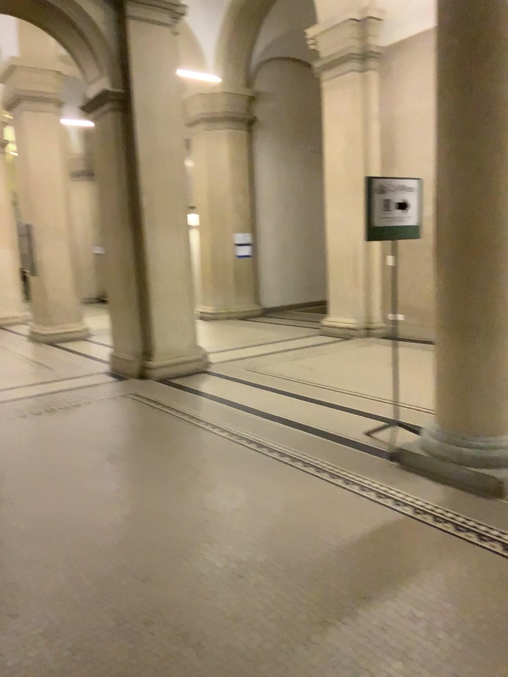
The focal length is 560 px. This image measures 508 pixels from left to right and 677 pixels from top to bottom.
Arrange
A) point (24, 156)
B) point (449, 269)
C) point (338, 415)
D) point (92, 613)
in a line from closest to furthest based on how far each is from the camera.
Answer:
1. point (92, 613)
2. point (449, 269)
3. point (24, 156)
4. point (338, 415)

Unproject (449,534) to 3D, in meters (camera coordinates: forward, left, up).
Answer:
(2.71, -0.95, -0.98)

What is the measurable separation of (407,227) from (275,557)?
2257 millimetres

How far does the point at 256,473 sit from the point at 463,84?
2.57 metres

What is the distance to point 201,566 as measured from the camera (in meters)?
2.53

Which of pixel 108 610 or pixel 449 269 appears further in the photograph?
pixel 449 269

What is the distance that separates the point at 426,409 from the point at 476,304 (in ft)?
5.64

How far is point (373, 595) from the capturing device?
2262 mm

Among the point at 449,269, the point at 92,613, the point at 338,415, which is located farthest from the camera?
the point at 338,415

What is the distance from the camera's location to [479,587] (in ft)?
7.51

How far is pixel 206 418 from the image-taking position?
191 inches

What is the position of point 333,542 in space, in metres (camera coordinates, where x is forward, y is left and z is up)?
(2.68, -0.38, -1.00)

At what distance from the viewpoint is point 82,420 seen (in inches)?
194

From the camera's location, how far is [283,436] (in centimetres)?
428

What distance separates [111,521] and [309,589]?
121cm

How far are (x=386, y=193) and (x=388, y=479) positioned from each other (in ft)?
5.89

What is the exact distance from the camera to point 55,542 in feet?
9.26

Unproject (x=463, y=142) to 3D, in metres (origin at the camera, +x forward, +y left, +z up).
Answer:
(3.13, -1.17, 1.05)

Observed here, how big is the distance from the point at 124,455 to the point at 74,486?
564mm

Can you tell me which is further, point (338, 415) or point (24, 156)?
point (338, 415)

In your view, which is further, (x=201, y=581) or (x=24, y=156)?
(x=24, y=156)

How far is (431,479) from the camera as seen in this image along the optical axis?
335 centimetres

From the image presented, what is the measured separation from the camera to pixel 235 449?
4.04 meters
